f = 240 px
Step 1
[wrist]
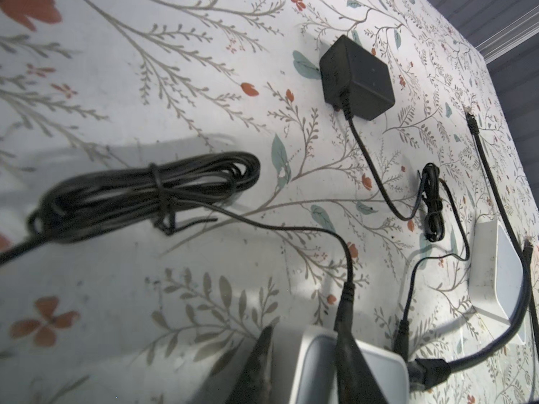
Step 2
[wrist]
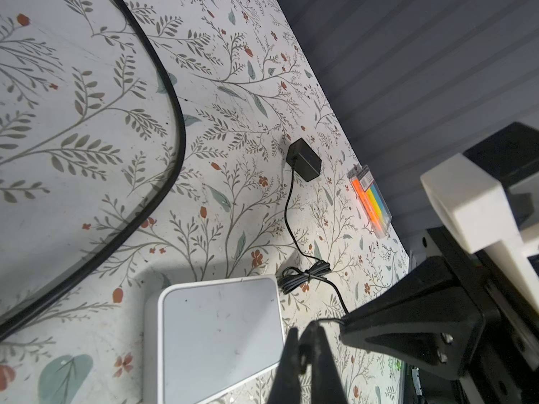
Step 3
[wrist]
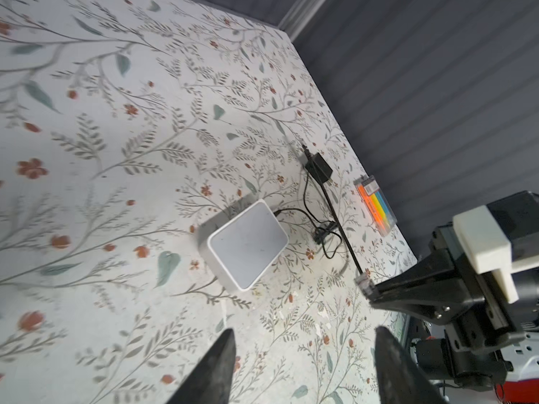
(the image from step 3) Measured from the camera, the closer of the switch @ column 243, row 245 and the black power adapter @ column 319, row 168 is the switch.
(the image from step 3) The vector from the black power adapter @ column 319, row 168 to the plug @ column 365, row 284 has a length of 28.2 centimetres.
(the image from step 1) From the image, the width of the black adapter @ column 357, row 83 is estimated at 6.0 centimetres.
